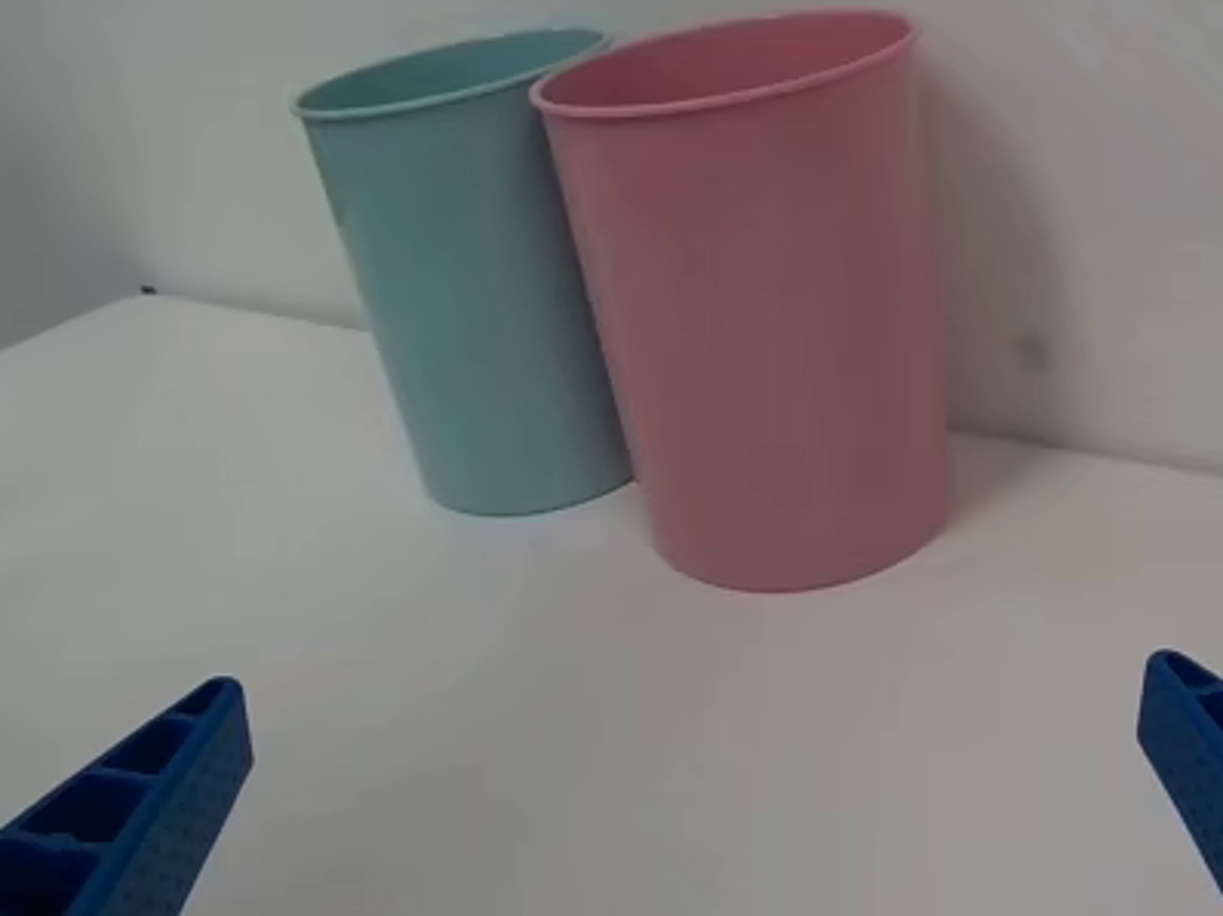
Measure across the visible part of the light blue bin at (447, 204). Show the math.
Real size ≈ 26.4 cm
Edges: (445, 48), (522, 512)
Apparent size = √((522 − 445)² + (512 − 48)²) = 470 px
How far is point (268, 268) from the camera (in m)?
1.00
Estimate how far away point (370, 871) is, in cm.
42.5
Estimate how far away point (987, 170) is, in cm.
56.7
